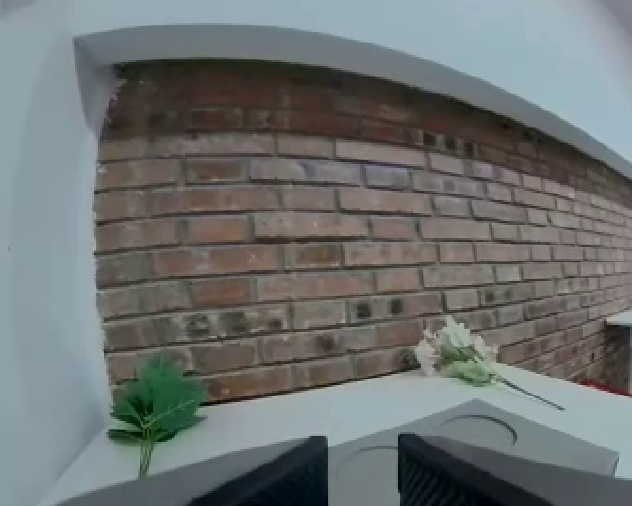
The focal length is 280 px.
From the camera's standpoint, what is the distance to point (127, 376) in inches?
17.78

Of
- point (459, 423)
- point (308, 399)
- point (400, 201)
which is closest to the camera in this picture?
point (459, 423)

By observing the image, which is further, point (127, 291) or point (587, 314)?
point (587, 314)

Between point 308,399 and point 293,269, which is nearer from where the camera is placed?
point 308,399

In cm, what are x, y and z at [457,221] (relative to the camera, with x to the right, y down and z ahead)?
(35.0, -8.6, 65.8)

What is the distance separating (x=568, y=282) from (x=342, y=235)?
0.84 m

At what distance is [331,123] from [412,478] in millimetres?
650

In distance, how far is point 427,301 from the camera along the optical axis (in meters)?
0.61

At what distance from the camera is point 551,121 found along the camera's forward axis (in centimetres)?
66.4

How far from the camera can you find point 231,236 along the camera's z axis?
533mm

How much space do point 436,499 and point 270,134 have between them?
2.041ft

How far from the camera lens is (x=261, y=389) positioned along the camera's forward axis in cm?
50.1

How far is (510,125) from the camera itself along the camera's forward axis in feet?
2.51

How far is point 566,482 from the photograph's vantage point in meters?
0.04

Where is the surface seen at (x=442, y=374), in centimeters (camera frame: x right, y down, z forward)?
(25.3, 24.4, 50.1)

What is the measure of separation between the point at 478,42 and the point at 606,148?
707 mm

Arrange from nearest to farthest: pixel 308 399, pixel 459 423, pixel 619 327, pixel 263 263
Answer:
pixel 459 423, pixel 308 399, pixel 263 263, pixel 619 327

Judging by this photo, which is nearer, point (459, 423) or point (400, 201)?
point (459, 423)

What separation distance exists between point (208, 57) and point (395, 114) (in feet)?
1.41

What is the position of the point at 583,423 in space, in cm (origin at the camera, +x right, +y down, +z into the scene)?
(34.7, 21.5, 22.9)

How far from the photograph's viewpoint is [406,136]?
0.66 m

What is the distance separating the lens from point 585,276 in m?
0.79

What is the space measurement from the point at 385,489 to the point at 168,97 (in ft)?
2.36
